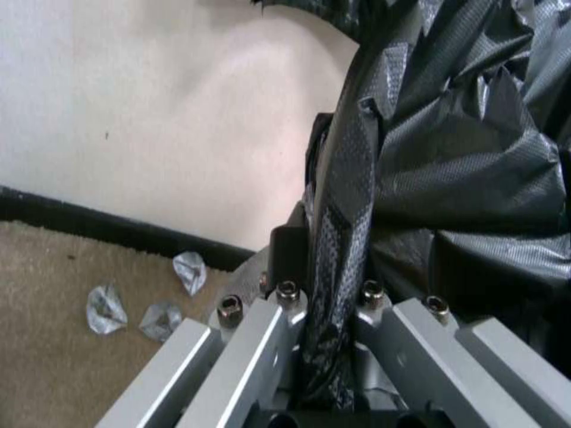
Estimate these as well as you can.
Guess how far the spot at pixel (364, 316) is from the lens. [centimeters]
9.6 centimeters

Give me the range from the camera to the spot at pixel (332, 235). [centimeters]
10.0 centimeters

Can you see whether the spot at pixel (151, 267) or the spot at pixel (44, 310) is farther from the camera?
The spot at pixel (151, 267)

